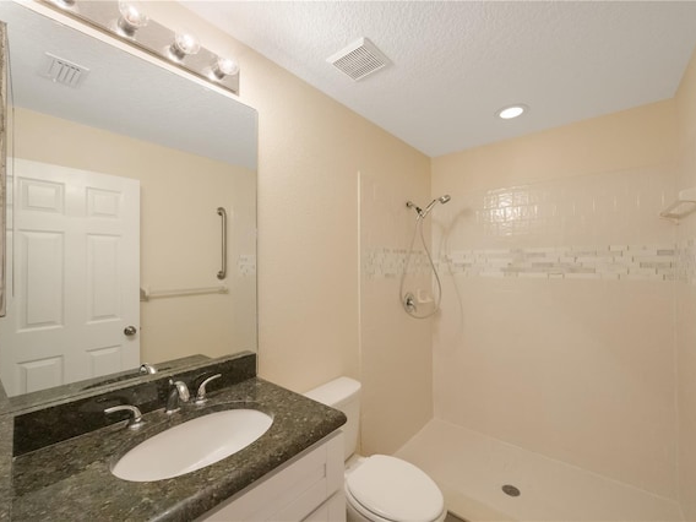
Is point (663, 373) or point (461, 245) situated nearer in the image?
point (663, 373)

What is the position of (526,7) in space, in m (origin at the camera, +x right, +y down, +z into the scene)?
(0.66, -0.94, 1.10)

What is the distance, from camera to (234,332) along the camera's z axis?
1.32 m

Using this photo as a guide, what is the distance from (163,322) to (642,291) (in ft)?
7.94

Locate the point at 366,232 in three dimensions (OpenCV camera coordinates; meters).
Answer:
(0.12, -0.18, 1.90)

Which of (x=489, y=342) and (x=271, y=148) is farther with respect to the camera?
(x=489, y=342)

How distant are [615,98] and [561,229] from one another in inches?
30.2

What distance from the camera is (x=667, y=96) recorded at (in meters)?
1.57

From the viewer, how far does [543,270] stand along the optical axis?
6.56 feet

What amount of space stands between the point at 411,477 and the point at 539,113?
2.11 metres

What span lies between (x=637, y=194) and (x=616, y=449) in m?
1.52

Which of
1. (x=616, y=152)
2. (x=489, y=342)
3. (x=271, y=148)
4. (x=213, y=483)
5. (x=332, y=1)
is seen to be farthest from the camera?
(x=489, y=342)

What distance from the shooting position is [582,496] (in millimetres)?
1673

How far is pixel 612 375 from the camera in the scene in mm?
1760

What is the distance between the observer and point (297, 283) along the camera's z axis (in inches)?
60.2

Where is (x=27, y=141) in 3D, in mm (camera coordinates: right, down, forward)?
(-868, -325, 887)

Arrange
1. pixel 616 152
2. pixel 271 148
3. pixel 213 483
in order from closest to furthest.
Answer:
pixel 213 483
pixel 271 148
pixel 616 152

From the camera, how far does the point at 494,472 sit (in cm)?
191

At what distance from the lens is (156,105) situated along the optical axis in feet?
3.72

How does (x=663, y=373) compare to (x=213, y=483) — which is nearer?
(x=213, y=483)

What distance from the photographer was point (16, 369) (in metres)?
0.88

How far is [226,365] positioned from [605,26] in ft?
6.60

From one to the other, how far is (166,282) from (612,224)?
7.73ft
